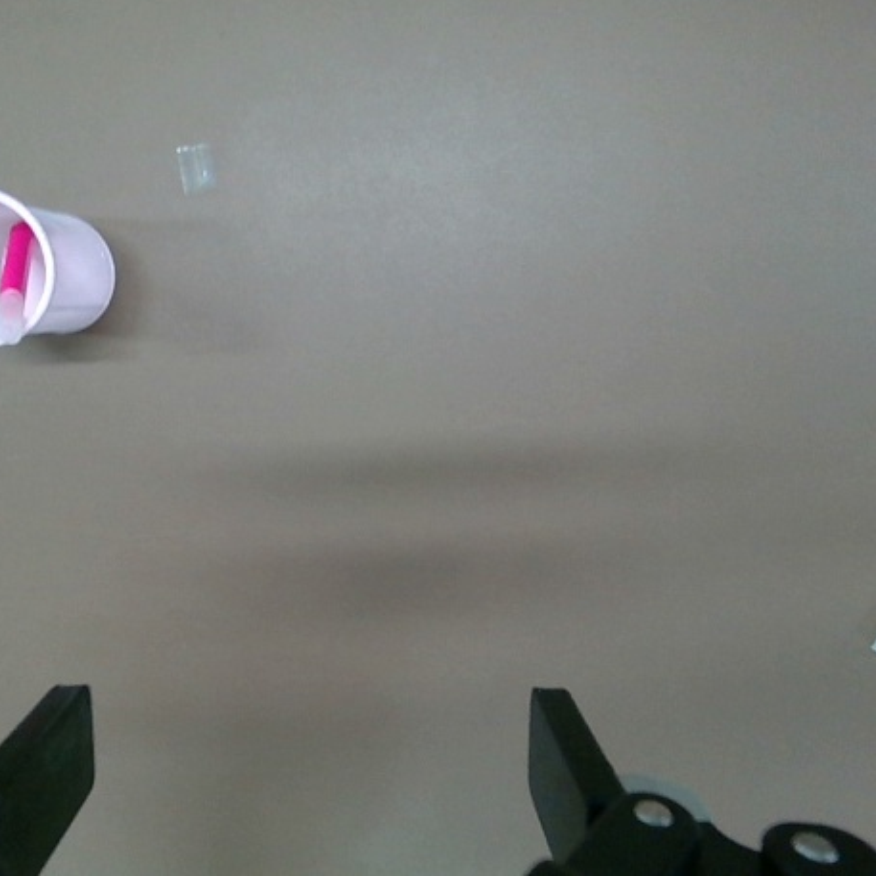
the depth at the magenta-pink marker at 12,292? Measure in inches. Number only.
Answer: 17.1
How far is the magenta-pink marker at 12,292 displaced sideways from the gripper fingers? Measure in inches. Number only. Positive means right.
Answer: -7.7
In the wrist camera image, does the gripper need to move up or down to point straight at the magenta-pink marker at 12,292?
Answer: up
